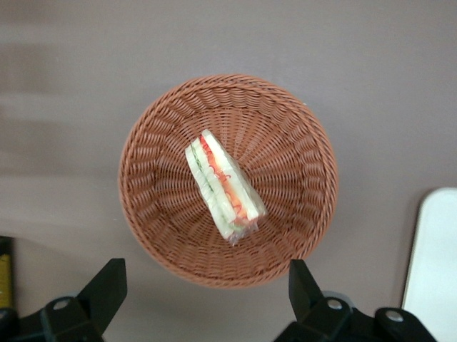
The basket at x=300, y=172 lies roughly 27 cm from the fingertips.
The lateral and vertical move bringing the gripper in line with the sandwich at x=223, y=187 is 0 cm to the right and 1 cm up.
Measured along the approach axis, the fingertips are short of the sandwich at x=223, y=187 by 16 cm.
